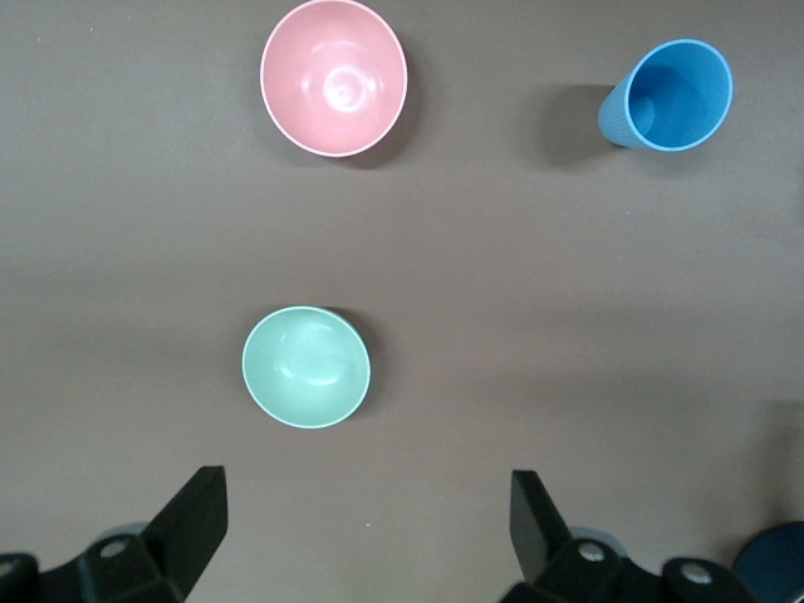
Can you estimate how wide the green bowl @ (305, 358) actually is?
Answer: 13.6cm
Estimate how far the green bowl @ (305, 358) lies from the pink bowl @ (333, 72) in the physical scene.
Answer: 30.5cm
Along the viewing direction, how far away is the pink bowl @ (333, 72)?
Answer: 47.7cm
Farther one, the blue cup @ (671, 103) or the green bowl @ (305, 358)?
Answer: the green bowl
